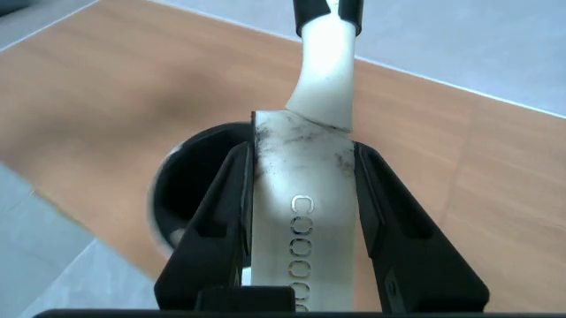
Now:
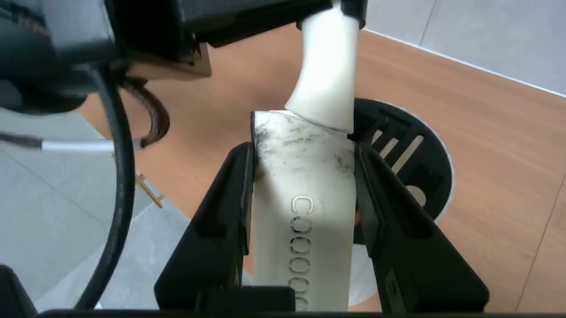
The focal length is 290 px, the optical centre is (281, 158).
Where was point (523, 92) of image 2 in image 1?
[426, 87]
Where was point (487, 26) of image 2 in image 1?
[386, 30]
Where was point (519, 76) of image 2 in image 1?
[421, 73]
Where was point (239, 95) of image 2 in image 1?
[164, 116]
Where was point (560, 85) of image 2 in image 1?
[452, 79]
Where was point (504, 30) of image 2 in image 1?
[400, 33]
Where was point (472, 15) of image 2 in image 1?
[372, 21]
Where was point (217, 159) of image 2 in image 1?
[143, 185]
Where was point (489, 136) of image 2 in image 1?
[399, 131]
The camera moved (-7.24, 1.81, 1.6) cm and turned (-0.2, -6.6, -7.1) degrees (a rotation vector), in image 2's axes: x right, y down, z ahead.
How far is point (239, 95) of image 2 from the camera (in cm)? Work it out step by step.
Same point in image 1: (164, 116)
Lens distortion: small
Corrected for the turn = (164, 116) rotated by (0.2, 6.6, 7.1) degrees = (207, 105)
Disparity in x = 207 − 239 = -32 px
Pixels from centre = 207 − 281 = -74 px
Depth = (focal length × move right − pixels from centre × move ahead) / disparity = (290 × (-7.24) − (-74) × 1.6) / (-32) = (-2099.6 − (-118.4)) / (-32) = -1981.2 / (-32) = 61.9 cm
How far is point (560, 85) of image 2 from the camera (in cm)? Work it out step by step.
Same point in image 1: (452, 79)
Lens distortion: small
Corrected for the turn = (452, 79) rotated by (0.2, 6.6, 7.1) degrees = (510, 97)
Disparity in x = 510 − 560 = -50 px
Pixels from centre = 510 − 281 = 229 px
Depth = (focal length × move right − pixels from centre × move ahead) / disparity = (290 × (-7.24) − 229 × 1.6) / (-50) = (-2099.6 − 366.4) / (-50) = -2466 / (-50) = 49.3 cm
